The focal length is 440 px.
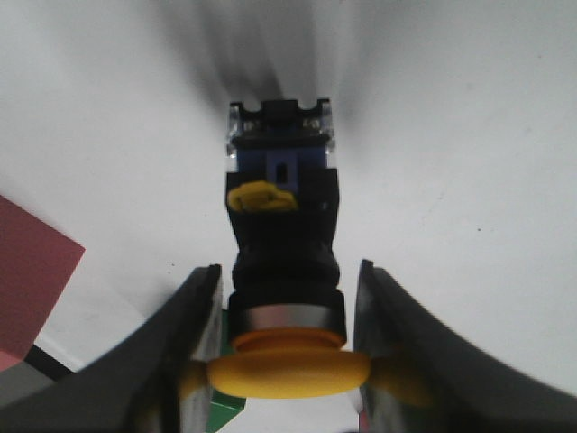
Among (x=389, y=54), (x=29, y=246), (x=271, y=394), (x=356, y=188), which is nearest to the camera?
(x=271, y=394)

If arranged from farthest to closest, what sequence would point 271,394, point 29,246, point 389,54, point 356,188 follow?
point 29,246 → point 356,188 → point 389,54 → point 271,394

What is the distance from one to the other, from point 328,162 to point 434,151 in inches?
1.77

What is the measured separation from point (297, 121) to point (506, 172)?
0.072 m

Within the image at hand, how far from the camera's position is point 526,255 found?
167 millimetres

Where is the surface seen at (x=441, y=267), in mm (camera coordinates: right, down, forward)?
(61, 27, 178)

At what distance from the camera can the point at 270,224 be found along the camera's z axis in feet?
0.348

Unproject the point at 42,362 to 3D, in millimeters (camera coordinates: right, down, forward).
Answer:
(-164, 109, 299)

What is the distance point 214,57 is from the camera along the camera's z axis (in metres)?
0.123

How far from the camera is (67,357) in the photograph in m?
0.283

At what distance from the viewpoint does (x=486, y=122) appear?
128mm

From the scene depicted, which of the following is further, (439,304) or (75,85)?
(439,304)

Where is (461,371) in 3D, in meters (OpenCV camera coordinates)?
(0.025, 0.025, 0.066)

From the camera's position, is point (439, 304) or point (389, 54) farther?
point (439, 304)

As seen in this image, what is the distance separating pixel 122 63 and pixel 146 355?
0.287ft

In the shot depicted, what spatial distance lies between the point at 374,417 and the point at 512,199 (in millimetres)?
86

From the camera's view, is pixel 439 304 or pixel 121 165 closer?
pixel 121 165

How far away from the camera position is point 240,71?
0.125 m

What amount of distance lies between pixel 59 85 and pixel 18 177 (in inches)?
2.02

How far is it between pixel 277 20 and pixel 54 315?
21.0 cm

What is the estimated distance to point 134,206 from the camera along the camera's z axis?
0.171 m

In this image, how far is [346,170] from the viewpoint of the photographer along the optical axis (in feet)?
0.483

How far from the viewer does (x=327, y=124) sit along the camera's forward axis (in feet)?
0.368
